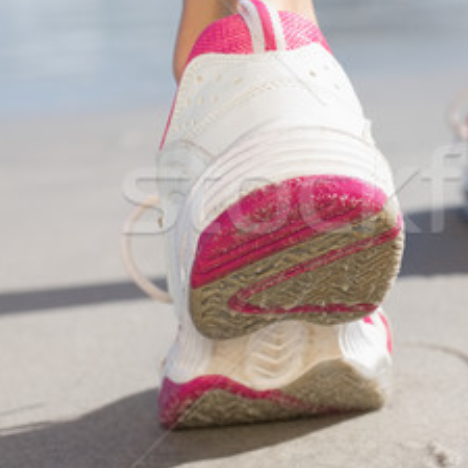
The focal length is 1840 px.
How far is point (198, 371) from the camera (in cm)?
77.3
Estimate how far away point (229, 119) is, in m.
0.735
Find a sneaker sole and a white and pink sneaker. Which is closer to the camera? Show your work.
Sneaker sole: at (279, 379), depth ≈ 78.0 cm
White and pink sneaker: at (271, 229), depth ≈ 70.9 cm
Comparison: 70.9 < 78.0
Closer to the camera: white and pink sneaker
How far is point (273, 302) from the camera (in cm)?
73.8
